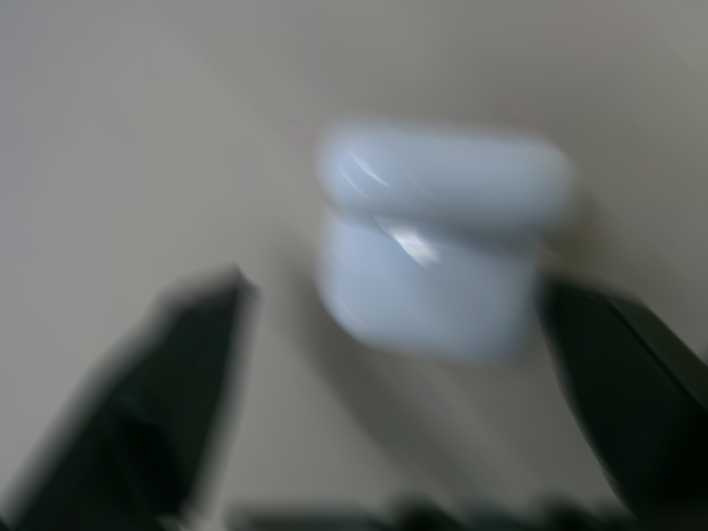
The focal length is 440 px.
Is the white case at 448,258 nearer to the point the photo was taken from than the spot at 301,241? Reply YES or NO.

YES.

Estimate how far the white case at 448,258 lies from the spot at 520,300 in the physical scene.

1.6 centimetres.

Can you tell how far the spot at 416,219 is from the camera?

8.2 centimetres.

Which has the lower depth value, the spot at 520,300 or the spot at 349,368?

The spot at 520,300.

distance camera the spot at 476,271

8.4 centimetres.

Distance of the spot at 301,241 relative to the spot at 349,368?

3.4 centimetres.

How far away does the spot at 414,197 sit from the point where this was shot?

7.9 centimetres.

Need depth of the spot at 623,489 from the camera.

7.0 centimetres.

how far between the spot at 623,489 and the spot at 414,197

5.9 centimetres.

